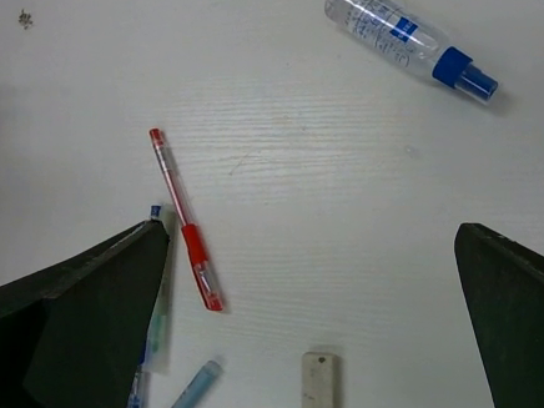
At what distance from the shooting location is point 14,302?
0.292 ft

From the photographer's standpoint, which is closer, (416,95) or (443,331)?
(443,331)

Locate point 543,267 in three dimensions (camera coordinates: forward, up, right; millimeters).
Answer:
(99, -13, 56)

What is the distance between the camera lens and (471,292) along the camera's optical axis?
13.2cm

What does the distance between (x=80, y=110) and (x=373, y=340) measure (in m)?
0.30

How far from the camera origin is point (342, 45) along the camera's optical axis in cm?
34.6

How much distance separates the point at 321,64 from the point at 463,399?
0.781 ft

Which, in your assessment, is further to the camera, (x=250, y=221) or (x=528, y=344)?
(x=250, y=221)

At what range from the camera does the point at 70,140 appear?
0.42 m

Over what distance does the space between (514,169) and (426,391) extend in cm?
14.6

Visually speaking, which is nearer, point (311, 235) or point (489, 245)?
point (489, 245)

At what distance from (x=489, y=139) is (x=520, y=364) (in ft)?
0.76

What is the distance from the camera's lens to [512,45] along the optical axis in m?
0.30

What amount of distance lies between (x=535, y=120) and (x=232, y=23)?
0.23 m

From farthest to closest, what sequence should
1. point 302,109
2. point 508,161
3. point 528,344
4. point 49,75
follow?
1. point 49,75
2. point 302,109
3. point 508,161
4. point 528,344

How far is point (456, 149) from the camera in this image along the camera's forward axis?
309 mm

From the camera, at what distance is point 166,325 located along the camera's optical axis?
0.37 metres

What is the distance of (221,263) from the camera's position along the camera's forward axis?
35.8cm

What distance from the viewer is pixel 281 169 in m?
0.35

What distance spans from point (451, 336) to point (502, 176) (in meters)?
0.10

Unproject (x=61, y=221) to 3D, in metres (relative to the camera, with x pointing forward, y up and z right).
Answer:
(0.415, -0.013, -0.171)

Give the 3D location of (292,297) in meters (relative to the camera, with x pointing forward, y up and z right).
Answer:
(0.336, -0.062, 0.014)

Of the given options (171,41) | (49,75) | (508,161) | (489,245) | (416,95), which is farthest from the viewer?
(49,75)
